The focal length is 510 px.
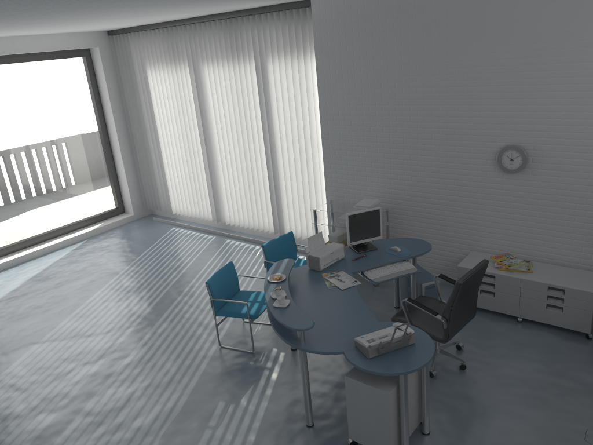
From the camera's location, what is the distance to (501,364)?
174 inches

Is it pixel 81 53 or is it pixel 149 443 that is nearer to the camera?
pixel 149 443

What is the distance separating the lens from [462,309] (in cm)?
419

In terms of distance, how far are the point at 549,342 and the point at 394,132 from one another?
2.63 m

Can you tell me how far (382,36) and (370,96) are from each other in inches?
25.3

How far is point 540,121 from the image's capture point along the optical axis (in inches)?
186

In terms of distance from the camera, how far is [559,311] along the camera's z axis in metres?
4.73

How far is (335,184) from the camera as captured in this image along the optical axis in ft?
21.1

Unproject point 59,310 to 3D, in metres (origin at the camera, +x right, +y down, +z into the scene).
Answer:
(-2.84, 1.06, 6.16)

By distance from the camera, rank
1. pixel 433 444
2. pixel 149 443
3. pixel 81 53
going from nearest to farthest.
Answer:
pixel 433 444 → pixel 149 443 → pixel 81 53

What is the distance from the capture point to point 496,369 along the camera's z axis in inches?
172

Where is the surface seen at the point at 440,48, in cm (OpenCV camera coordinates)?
(143, -172, 508)

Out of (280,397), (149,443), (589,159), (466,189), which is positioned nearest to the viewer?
(149,443)

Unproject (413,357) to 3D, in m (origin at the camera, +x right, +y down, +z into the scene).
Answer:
(0.77, 0.88, 3.37)

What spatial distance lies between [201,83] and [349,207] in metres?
2.99

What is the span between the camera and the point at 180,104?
788 cm

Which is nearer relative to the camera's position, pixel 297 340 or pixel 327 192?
pixel 297 340

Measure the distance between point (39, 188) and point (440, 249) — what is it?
6.24 meters

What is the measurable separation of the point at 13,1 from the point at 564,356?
5067 millimetres

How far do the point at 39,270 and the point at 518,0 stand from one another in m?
6.89

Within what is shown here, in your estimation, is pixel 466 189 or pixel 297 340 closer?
pixel 297 340

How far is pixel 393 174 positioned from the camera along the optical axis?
5.87 m

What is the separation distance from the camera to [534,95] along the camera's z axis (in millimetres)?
4697
